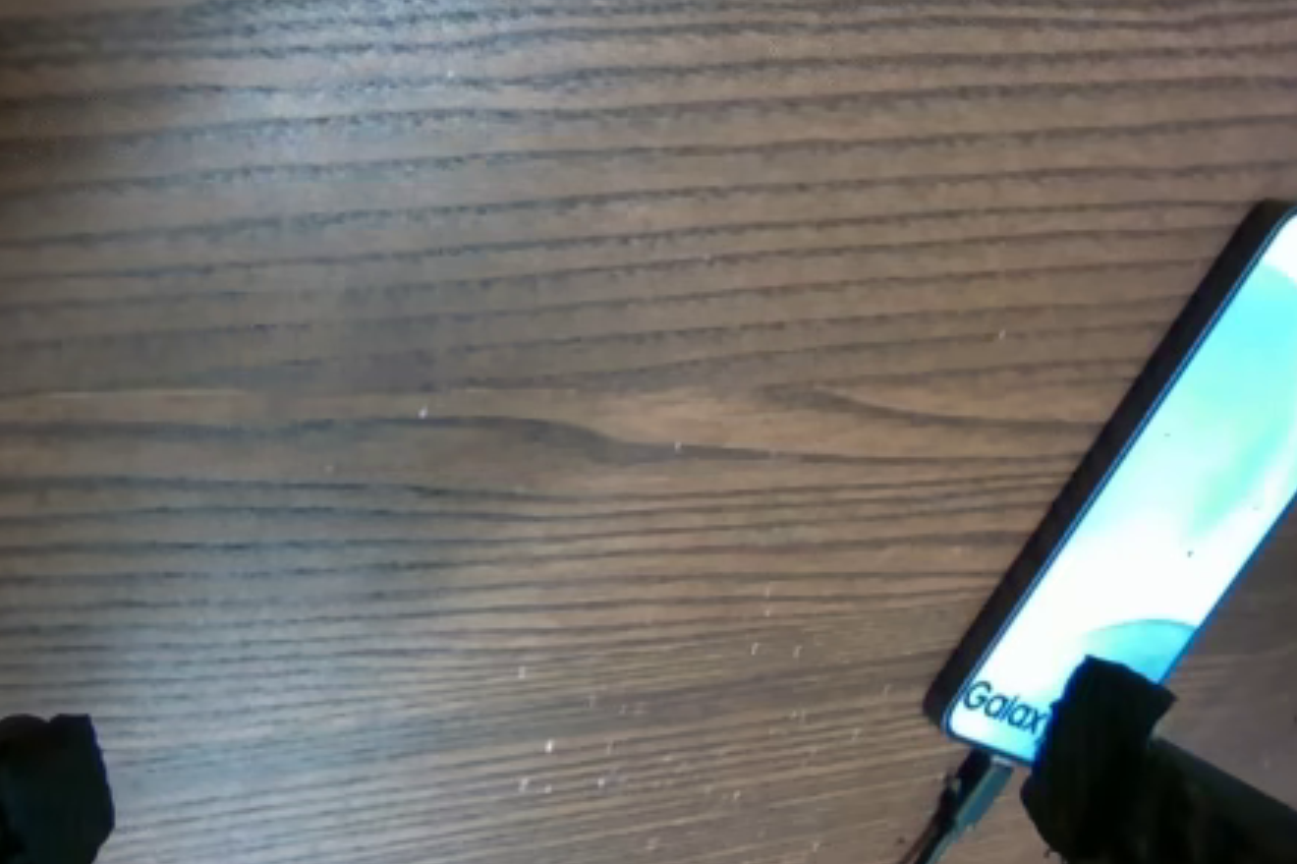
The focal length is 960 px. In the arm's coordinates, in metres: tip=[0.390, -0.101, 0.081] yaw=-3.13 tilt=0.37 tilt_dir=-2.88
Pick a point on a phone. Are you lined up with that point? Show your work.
Phone: at (1283, 343)
Spot straight below the gripper: (358, 451)
Offset right in the picture ≈ 0.233 m
Offset up in the picture ≈ 0.003 m
Picture right, in the arm's axes = (cos(yaw), sin(yaw)) = (cos(-3.13), sin(-3.13)) = (-1.000, -0.012)
Picture up, in the arm's axes = (-sin(yaw), cos(yaw)) = (0.012, -1.000)
Move = offset right * picture right + offset up * picture up = 0.233 * (-1.000, -0.012) + 0.003 * (0.012, -1.000) = (-0.233, -0.006) m
Goal = tip + move = (0.390, -0.101) + (-0.233, -0.006) = (0.157, -0.107) m
Length of the move = sqrt((-0.233)^2 + (-0.006)^2) = 0.233 m
Lined up (within 0.02 m)? 0.233 >= 0.02, so no
